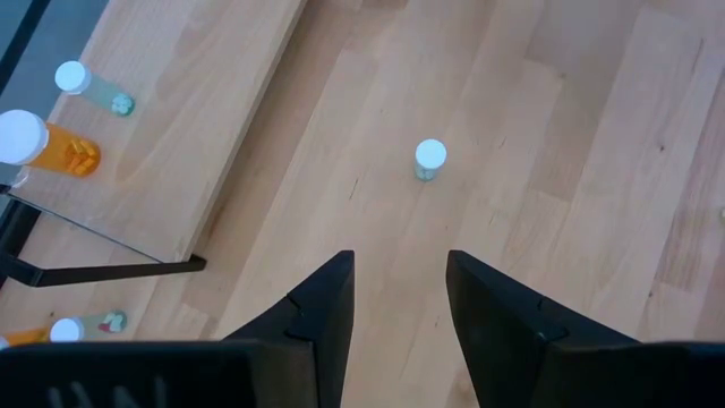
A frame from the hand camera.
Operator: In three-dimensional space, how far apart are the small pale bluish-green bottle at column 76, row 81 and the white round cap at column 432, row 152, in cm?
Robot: 30.8
